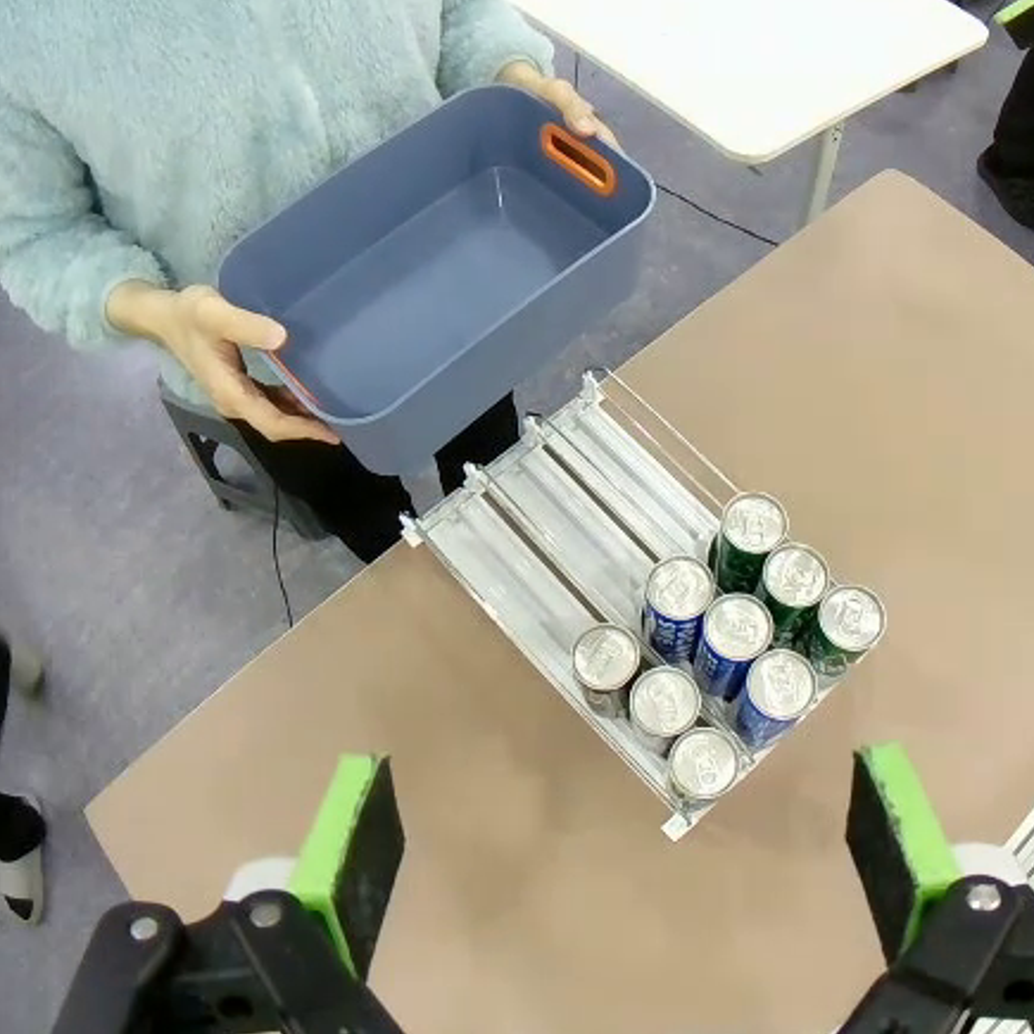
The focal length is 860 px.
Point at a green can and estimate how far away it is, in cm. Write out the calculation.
Location: (847, 628)
Edge pixels: (820, 607), (865, 653)
Size in the image = √((865 − 820)² + (653 − 607)²) = 64 px
True size ≈ 4.8 cm
Depth = focal length × true size / size in the image = 860 × 4.8 / 64 = 64.5 cm
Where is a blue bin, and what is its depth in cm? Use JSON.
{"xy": [429, 276], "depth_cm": 64.7}
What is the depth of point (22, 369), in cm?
192.5
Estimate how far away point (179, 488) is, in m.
1.79
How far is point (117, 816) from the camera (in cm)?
67.4
